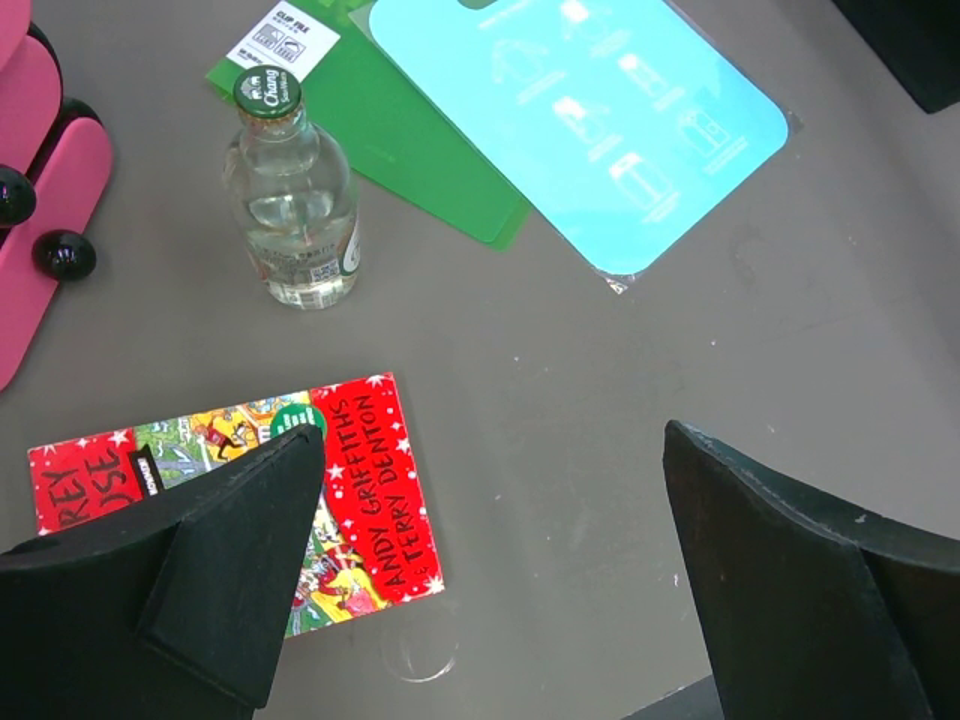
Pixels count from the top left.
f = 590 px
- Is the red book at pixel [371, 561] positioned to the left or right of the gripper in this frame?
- left
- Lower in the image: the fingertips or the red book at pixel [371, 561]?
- the red book at pixel [371, 561]
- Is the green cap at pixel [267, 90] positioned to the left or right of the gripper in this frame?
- left
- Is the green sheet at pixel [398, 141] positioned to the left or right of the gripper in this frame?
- left
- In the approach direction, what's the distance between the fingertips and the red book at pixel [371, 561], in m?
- 0.041 metres
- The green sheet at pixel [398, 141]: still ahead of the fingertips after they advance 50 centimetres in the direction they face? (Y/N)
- N
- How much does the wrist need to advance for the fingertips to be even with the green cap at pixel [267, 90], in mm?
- 154 millimetres
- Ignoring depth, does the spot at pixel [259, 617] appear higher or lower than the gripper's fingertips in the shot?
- lower
